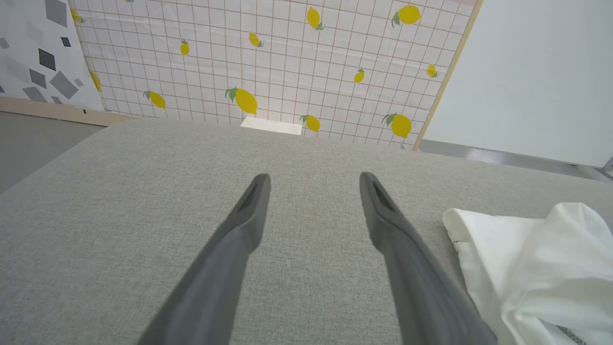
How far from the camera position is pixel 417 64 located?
78.6cm

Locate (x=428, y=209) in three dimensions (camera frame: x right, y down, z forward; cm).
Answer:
(14.7, 5.4, 27.7)

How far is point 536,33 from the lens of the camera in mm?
854

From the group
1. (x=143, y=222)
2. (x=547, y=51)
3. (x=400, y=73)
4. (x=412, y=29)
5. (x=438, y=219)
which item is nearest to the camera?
(x=143, y=222)

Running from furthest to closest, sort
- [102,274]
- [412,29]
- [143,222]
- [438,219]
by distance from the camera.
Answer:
[412,29] → [438,219] → [143,222] → [102,274]

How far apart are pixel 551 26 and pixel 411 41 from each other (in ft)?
2.03

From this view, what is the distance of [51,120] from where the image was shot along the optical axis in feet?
3.25

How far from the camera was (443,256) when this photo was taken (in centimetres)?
22.1

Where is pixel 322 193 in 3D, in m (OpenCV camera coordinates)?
(0.020, 0.035, 0.278)

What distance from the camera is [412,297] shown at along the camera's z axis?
7.2 centimetres

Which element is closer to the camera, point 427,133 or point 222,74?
point 222,74

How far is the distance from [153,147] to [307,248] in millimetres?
258

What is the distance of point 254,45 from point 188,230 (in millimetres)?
727

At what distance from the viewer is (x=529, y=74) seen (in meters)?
0.94

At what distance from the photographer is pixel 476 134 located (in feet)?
3.64

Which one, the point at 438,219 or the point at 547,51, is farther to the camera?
the point at 547,51

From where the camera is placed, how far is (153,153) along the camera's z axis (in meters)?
0.31

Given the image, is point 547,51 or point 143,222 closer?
point 143,222

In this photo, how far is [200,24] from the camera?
749 mm

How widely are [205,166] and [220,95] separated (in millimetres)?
669

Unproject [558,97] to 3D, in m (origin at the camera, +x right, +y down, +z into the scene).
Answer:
(1.122, -0.294, 0.985)

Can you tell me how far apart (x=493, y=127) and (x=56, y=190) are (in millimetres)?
1439

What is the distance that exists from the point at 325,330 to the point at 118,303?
14.6cm
